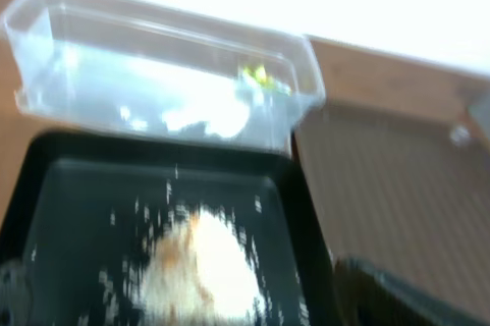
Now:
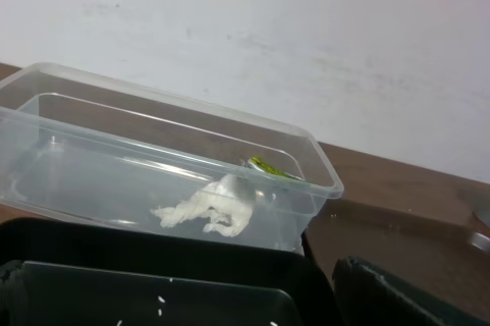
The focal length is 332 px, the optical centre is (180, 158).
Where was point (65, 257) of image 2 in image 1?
[91, 156]
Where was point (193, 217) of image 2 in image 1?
[195, 121]
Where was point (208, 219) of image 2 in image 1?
[208, 122]
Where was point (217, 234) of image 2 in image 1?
[216, 136]
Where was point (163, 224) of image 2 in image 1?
[169, 127]
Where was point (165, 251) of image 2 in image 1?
[171, 149]
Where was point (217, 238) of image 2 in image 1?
[217, 141]
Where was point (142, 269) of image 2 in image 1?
[153, 164]
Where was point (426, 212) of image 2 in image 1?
[417, 109]
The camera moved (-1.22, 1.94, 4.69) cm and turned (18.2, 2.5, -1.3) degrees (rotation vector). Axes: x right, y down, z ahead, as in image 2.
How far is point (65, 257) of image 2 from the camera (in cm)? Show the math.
Same point in image 1: (91, 156)
Lens distortion: small
Without the rotation = (91, 156) rotated by (-18.2, -2.5, 1.3) degrees = (69, 263)
Disparity in y = 263 - 257 = 6 px, too small to triangulate
Depth by eye: about 27.2 cm
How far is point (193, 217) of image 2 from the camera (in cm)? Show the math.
Same point in image 1: (195, 121)
Lens distortion: small
Without the rotation = (195, 121) rotated by (-18.2, -2.5, 1.3) degrees = (180, 228)
Disparity in x = 180 - 193 = -13 px
Pixels from centre = 180 - 180 = 0 px
Depth = (focal length * move right - pixels from centre * move ahead) / disparity = (332 * (-1.22) - 0 * 4.69) / (-13) = (-405.04 - 0) / (-13) = -405.04 / (-13) = 31.2 cm
